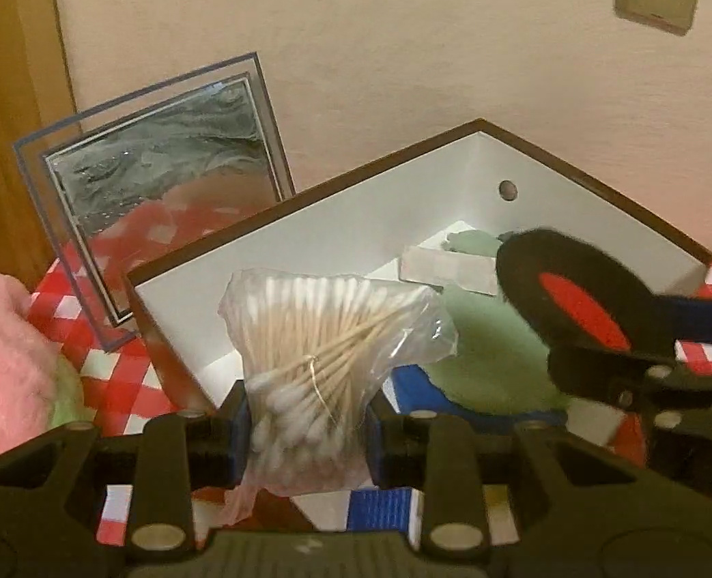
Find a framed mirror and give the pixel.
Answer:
[166,184]

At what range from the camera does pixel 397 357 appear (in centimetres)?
15.0

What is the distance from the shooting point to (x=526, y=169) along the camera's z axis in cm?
43.0

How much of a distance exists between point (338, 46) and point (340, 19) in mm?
25

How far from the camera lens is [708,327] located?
17.1 centimetres

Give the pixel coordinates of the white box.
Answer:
(561, 205)

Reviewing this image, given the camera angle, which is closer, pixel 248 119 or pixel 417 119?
pixel 248 119

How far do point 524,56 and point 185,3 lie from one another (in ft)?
1.006

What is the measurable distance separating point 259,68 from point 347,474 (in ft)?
1.215

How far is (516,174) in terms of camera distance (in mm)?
441

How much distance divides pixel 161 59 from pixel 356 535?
1.574 ft

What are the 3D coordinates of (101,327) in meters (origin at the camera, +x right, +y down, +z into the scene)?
(-0.194, 0.031, 0.357)

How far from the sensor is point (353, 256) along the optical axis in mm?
417

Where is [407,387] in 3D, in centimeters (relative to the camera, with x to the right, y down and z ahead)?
(3.4, 6.3, 32.7)

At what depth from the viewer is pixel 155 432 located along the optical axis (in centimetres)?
8.9

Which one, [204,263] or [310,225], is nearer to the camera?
[204,263]

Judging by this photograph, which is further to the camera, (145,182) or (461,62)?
(461,62)

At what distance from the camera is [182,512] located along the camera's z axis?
65 millimetres

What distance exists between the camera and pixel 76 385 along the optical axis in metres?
0.279
